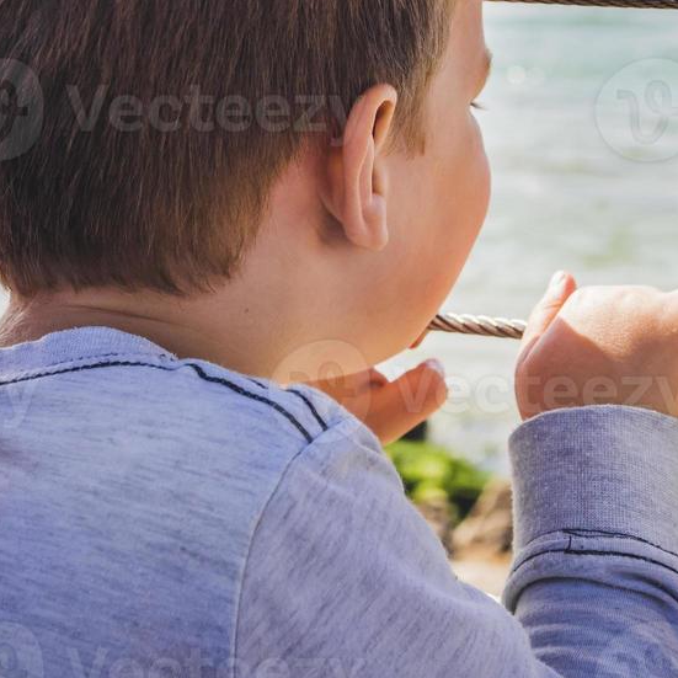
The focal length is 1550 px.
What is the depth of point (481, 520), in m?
5.062
